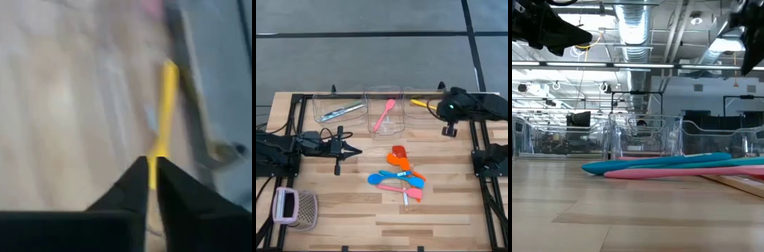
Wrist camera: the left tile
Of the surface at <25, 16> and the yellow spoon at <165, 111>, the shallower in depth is the surface at <25, 16>.
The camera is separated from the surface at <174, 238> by 7.4 centimeters.
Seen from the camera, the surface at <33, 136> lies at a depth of 28.9 centimeters.
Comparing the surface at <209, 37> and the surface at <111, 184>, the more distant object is the surface at <209, 37>.
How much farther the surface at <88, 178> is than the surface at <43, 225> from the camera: 27.9 centimeters.
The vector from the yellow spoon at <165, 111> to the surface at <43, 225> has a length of 34.8 centimeters.
